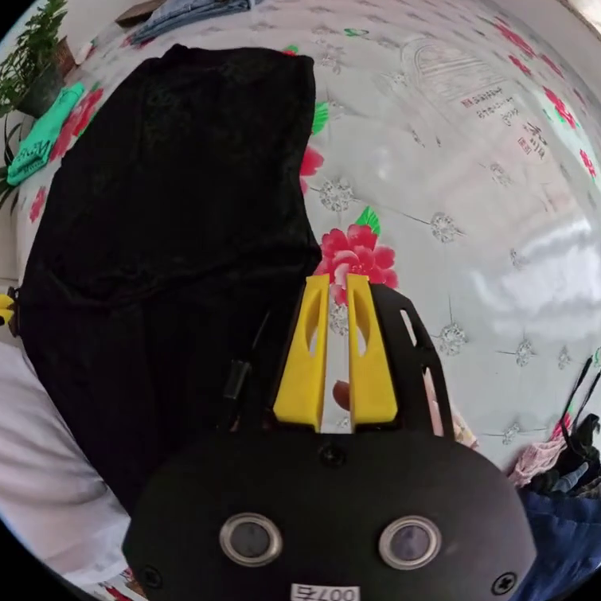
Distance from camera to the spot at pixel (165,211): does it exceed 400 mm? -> no
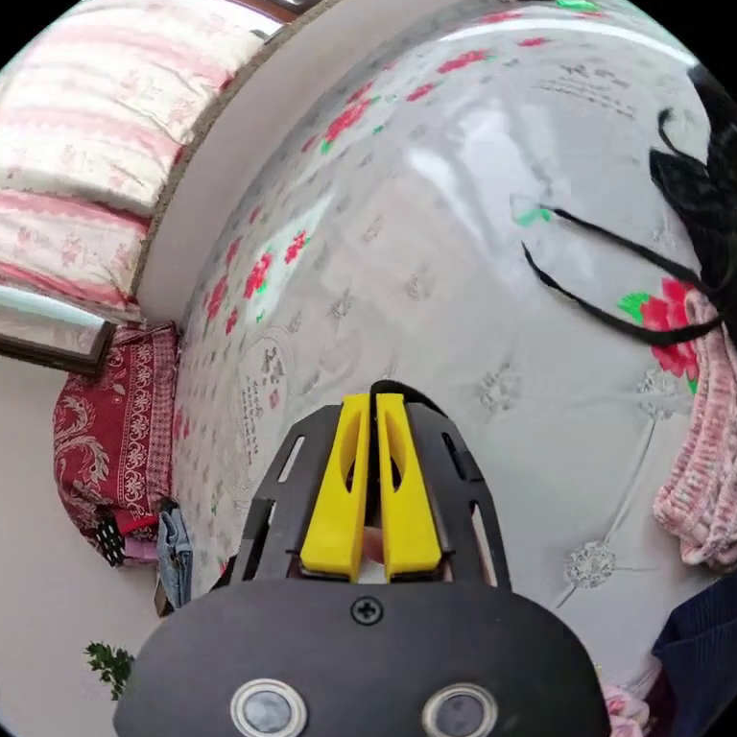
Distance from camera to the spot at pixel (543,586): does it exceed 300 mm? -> no
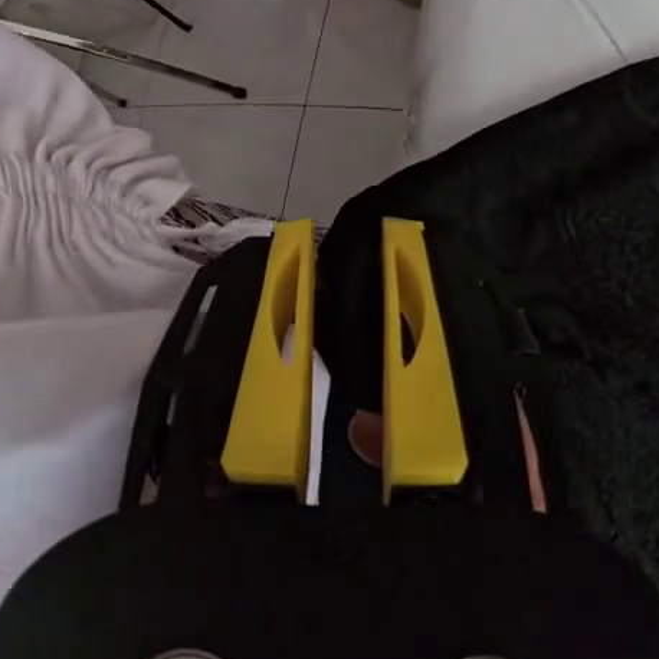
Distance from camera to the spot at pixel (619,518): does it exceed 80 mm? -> yes
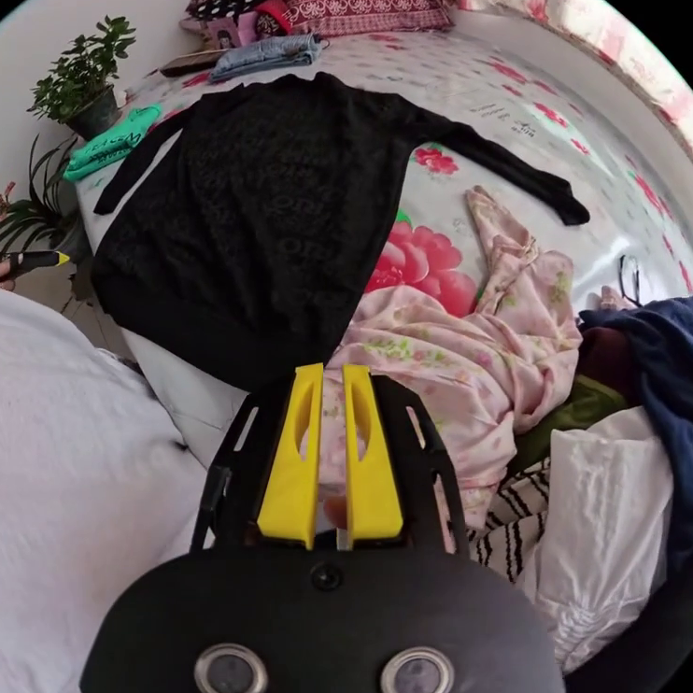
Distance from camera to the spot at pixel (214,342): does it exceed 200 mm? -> yes
